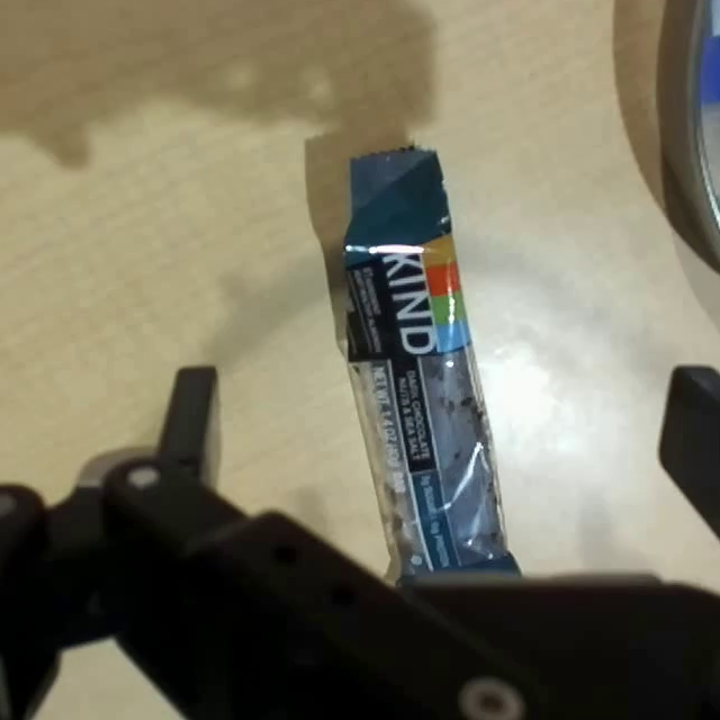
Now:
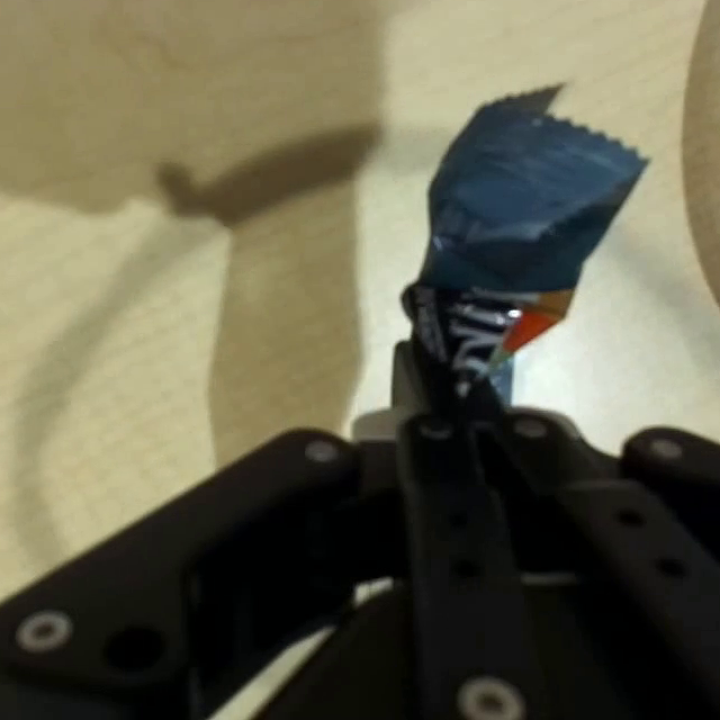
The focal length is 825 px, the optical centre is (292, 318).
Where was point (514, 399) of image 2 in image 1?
[462, 275]
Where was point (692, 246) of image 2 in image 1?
[624, 137]
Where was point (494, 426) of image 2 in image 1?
on the gripper
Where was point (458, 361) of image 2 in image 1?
moved
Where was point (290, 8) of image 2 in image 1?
out of view
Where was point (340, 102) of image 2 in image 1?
out of view
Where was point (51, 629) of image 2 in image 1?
on the gripper
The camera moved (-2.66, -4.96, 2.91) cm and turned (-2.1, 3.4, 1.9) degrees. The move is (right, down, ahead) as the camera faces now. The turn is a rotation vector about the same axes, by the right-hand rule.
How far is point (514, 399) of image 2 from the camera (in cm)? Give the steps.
In image 1: (462, 275)
Lens distortion: small
Corrected for the turn = (462, 275) rotated by (2.1, -3.4, -1.9) degrees = (410, 240)
Shift in y = 240 − 399 = -159 px
Pixels from centre = 240 − 318 = -78 px
Depth = (focal length × move down − pixels from centre × move ahead) / shift = (825 × (-4.96) − (-78) × 2.91) / (-159) = (-4092 − (-226.98)) / (-159) = -3865.02 / (-159) = 24.3 cm
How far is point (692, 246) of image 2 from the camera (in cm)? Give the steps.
In image 1: (624, 137)
Lens distortion: small
Corrected for the turn = (624, 137) rotated by (2.1, -3.4, -1.9) degrees = (565, 99)
Shift in y = 99 − 246 = -147 px
Pixels from centre = 99 − 318 = -219 px
Depth = (focal length × move down − pixels from centre × move ahead) / shift = (825 × (-4.96) − (-219) × 2.91) / (-147) = (-4092 − (-637.29)) / (-147) = -3454.71 / (-147) = 23.5 cm
